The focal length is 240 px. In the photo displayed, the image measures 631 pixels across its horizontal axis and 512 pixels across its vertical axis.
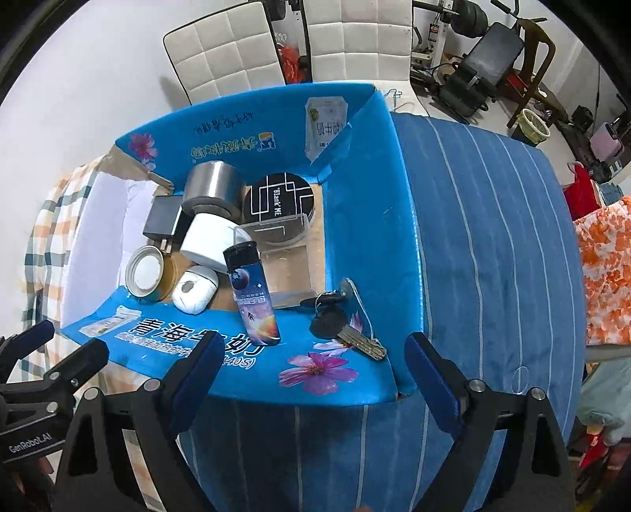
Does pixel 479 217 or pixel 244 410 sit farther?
pixel 479 217

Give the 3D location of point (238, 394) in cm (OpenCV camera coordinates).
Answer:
(-4.3, 7.3, 12.1)

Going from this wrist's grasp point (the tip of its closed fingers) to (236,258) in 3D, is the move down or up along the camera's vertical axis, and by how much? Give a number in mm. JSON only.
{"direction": "up", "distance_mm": 43}

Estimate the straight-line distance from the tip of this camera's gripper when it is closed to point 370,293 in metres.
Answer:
0.06

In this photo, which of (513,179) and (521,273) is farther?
(513,179)

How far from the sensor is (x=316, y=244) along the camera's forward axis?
25.0cm

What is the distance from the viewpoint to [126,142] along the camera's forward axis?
8.46 inches

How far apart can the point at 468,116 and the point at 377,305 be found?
5.367 feet

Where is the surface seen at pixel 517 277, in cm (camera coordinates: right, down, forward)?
(25.5, 1.3, 22.3)

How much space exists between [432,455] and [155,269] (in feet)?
1.26

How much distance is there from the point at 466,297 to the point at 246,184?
29.3 cm

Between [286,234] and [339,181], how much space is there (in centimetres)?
7.6

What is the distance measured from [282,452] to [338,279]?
196mm

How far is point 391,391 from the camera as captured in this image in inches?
4.43

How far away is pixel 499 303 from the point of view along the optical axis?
22.0cm

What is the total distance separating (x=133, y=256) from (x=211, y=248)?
138 mm

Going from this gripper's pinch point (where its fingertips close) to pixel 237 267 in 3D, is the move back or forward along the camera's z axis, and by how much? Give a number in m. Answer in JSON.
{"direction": "forward", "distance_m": 0.029}

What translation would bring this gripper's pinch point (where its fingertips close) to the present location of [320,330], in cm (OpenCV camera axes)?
(0.5, 1.3, 5.7)

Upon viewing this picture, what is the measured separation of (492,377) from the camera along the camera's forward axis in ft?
0.66

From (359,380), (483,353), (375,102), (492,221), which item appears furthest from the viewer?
(492,221)

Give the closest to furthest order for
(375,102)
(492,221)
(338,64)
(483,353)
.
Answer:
1. (375,102)
2. (483,353)
3. (492,221)
4. (338,64)

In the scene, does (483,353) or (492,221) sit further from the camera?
(492,221)

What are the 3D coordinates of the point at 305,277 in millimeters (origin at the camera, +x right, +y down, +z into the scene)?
(-8, 10, 244)

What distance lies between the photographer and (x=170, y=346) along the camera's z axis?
0.17 meters

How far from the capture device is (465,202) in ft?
0.83

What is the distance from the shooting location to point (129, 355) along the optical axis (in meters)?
0.14

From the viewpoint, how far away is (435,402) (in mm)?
75
